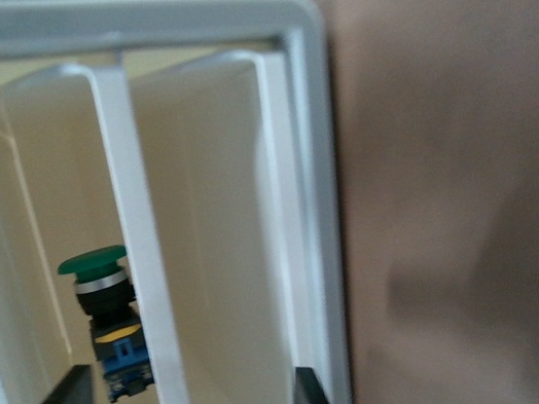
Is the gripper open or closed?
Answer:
The gripper is open, with its two dark fingertips well apart.
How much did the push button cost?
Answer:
Can't tell from the photo.
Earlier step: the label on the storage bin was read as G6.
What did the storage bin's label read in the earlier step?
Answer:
The storage bin's label read G6.
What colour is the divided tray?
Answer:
White or pale grey.
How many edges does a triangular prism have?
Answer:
A triangular prism has nine edges.
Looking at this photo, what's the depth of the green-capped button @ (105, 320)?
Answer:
214 mm
